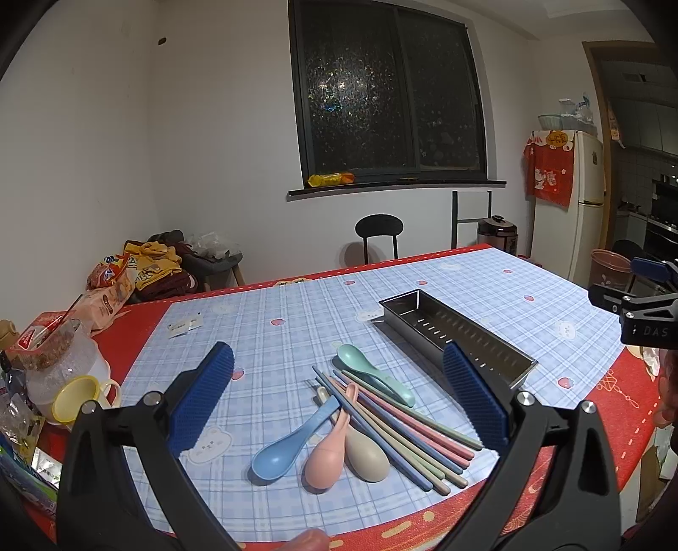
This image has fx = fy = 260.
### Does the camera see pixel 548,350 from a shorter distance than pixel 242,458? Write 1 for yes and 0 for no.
0

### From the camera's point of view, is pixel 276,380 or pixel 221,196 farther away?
Pixel 221,196

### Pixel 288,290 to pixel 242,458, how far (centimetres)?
45.9 cm

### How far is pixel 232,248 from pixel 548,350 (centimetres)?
122.1 cm

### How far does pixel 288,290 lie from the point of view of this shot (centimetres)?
65.7 cm

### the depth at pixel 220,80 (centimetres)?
102.3 cm

